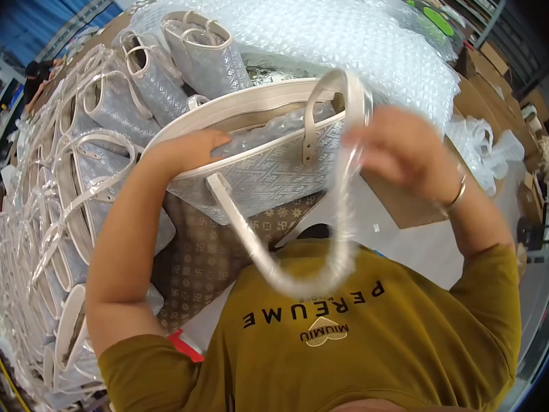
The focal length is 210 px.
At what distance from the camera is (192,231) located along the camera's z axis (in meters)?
0.51

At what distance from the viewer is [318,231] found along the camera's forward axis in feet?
2.29

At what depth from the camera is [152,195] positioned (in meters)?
0.21

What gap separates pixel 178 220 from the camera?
0.52m

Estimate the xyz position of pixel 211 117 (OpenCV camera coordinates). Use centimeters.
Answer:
(-9.9, -14.3, 30.7)

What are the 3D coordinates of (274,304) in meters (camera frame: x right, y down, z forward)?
(0.001, 0.106, 0.212)

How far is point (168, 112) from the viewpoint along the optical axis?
1.591ft

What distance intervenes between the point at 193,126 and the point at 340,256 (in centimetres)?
28.6

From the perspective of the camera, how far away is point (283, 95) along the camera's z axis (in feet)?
1.00

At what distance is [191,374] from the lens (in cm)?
15.3

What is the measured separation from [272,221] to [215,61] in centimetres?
38.8

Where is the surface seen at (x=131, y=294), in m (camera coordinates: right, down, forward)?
(-0.156, 0.097, 0.179)

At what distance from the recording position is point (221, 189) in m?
0.25

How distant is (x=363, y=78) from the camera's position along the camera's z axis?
1.346 ft
